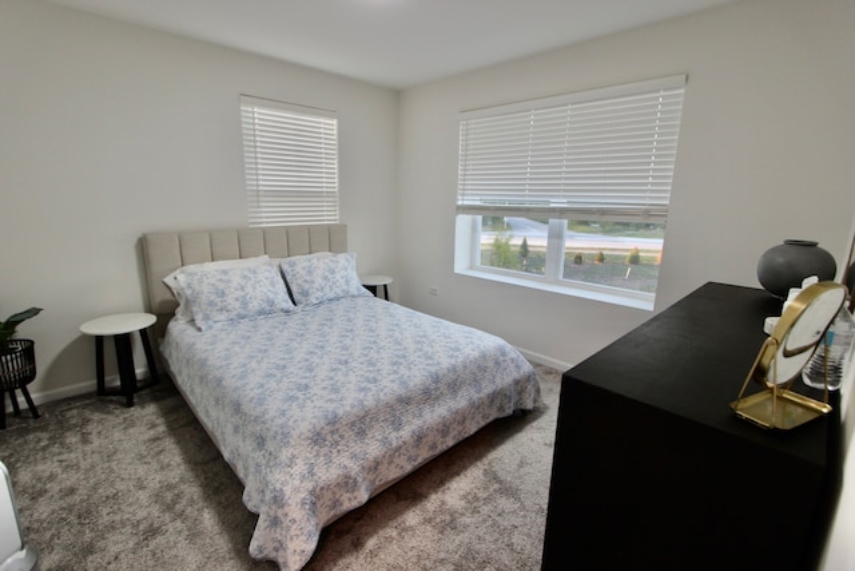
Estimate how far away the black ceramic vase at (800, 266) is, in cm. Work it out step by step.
Edge pixels: (757, 280), (829, 252)
True size ≈ 29.0 cm
Size in pixels = √((829 − 757)² + (280 − 252)²) = 77 px
Focal length ≈ 400 px
Depth = focal length × true size / size in pixels = 400 × 29.0 / 77 = 150.6 cm
